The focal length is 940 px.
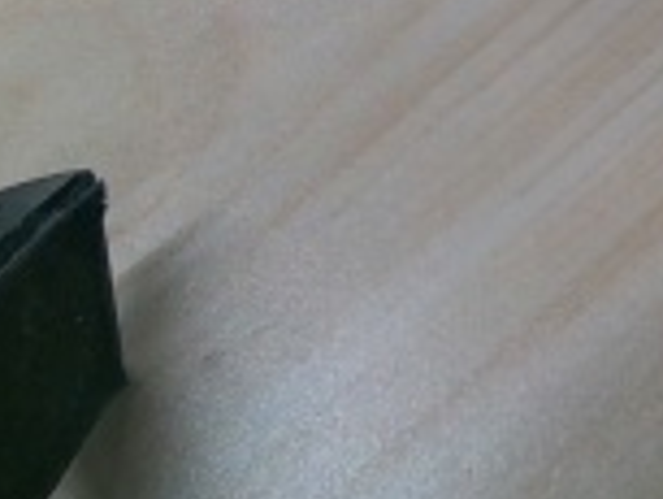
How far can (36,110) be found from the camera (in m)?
0.114

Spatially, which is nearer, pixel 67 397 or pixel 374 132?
pixel 67 397

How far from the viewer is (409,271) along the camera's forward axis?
0.102 metres

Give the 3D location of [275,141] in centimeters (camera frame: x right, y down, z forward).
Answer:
(-0.6, -1.3, 10.9)

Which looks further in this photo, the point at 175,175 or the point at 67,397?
the point at 175,175

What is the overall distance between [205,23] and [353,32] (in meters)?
0.018

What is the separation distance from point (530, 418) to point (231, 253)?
0.119 ft

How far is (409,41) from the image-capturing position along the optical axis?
111 millimetres

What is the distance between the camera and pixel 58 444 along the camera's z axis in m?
0.083

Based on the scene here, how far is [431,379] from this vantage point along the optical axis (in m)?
0.098

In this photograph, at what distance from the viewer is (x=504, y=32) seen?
110 mm

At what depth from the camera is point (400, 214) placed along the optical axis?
10.4cm

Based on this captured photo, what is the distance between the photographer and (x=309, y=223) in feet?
0.345

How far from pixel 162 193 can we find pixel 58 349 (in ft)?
0.102

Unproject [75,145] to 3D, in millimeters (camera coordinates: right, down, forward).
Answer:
(-29, -12, 112)

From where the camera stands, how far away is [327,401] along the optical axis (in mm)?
98

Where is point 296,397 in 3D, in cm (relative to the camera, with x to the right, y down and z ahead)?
(-0.3, 1.5, 9.9)

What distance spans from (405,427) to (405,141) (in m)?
0.032

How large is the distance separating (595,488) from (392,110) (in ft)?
0.153
